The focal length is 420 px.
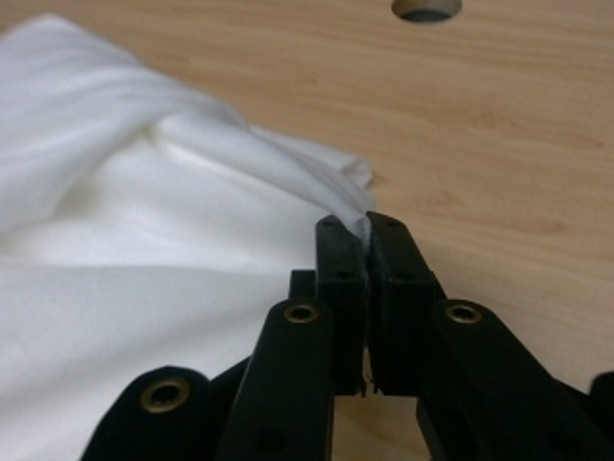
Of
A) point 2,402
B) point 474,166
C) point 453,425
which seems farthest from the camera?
point 474,166

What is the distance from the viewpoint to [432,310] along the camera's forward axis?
0.072m

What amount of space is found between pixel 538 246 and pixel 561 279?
17mm

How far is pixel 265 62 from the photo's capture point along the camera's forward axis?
286 mm

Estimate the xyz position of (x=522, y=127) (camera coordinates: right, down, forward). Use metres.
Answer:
(0.118, -0.056, 0.224)

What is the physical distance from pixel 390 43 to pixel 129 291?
227 millimetres

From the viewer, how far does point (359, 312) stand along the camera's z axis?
0.080m

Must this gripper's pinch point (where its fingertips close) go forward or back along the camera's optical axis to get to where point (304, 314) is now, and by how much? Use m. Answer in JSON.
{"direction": "back", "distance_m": 0.038}

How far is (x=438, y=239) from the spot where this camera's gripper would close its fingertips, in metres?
0.093

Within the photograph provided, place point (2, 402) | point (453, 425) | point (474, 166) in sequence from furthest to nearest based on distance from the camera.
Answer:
point (474, 166) → point (2, 402) → point (453, 425)

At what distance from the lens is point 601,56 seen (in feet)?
0.813

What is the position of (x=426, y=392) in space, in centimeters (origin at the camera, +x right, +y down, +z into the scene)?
(2.1, 2.9, 7.3)

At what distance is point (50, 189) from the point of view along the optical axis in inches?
7.55

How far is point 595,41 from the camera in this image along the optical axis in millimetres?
257

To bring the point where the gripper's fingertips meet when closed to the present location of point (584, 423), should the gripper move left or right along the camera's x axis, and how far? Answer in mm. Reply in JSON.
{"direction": "right", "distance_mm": 21}

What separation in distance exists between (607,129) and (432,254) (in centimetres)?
12.4

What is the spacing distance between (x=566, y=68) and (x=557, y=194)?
10.1 cm

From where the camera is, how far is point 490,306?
170 mm

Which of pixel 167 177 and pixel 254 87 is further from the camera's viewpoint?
pixel 254 87

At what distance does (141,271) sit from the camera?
0.178m

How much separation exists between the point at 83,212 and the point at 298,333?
0.522 ft

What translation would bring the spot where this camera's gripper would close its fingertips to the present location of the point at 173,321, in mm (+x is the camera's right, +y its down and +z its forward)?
(-64, 30, 54)

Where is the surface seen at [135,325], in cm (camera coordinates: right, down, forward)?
(-6.8, 3.8, 16.6)

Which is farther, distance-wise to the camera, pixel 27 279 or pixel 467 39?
pixel 467 39

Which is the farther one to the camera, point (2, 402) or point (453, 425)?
point (2, 402)

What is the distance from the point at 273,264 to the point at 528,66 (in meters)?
0.205

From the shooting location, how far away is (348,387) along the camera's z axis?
3.22 inches
